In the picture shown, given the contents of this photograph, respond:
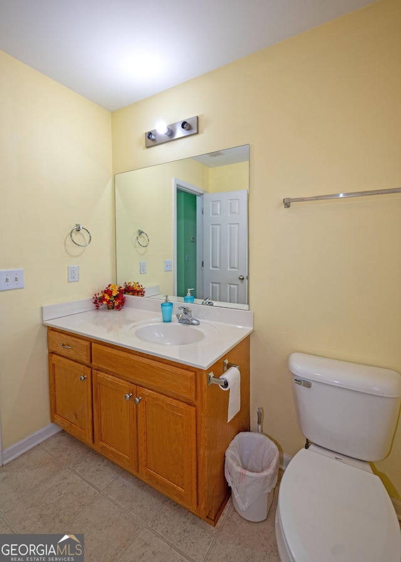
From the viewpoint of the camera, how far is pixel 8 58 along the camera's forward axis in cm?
148

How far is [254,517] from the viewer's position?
122 centimetres

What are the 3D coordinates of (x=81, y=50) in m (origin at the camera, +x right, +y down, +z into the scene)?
(-0.67, -1.29, 1.46)

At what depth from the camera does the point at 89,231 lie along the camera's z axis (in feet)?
6.45

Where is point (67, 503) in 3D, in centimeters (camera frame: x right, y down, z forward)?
(-67, 112, 131)

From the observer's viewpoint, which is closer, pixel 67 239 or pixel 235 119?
pixel 235 119

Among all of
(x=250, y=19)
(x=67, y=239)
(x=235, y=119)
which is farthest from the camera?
(x=67, y=239)

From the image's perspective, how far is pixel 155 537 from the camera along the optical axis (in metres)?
1.16

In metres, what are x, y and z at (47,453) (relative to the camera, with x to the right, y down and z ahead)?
(-0.97, 1.09, 1.64)

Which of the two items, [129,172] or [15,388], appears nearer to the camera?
[15,388]

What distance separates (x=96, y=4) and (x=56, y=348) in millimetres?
1833

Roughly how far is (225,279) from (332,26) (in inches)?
54.1

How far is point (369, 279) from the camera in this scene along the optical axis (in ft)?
4.06

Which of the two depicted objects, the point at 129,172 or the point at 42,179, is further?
the point at 129,172

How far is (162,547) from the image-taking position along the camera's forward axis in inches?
44.1

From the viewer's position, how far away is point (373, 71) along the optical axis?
3.89 ft

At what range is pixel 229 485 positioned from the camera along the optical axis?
1261 millimetres

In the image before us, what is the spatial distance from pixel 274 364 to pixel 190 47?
72.3 inches

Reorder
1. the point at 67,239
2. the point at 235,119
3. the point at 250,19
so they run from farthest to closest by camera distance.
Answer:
the point at 67,239
the point at 235,119
the point at 250,19

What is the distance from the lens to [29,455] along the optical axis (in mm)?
1614

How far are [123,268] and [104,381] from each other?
3.18 feet

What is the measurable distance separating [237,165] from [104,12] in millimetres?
952

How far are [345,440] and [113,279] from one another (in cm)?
186
